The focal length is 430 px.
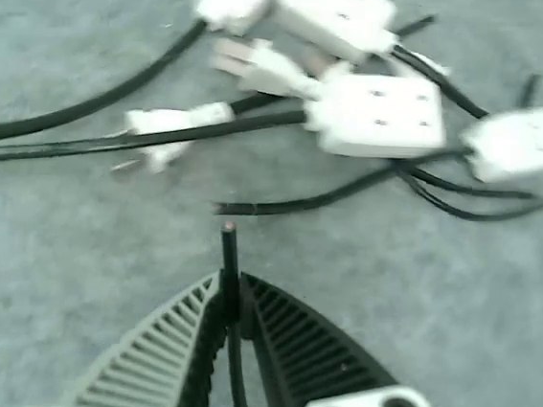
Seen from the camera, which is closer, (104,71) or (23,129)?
(23,129)

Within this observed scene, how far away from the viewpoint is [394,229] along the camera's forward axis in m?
0.199

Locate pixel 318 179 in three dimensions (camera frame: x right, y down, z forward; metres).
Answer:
(0.021, -0.011, 0.195)

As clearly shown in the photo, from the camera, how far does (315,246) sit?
0.185 meters

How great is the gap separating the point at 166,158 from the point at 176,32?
2.62 inches

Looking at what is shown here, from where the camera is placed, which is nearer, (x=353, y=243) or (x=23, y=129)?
(x=23, y=129)

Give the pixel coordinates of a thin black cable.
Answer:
(227, 253)

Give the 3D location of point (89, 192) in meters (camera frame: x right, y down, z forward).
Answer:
(-0.069, -0.004, 0.163)

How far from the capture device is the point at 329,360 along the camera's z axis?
0.088 meters

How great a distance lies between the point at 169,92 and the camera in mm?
185

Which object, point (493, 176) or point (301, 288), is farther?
point (493, 176)

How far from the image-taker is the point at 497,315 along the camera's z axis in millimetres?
202

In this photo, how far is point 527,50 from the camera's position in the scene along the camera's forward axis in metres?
0.265

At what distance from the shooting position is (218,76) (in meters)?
0.195

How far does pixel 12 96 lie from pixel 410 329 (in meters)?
0.186

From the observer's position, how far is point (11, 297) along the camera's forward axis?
146mm

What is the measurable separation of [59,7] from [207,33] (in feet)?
0.202

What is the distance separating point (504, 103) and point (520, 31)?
6.0 centimetres
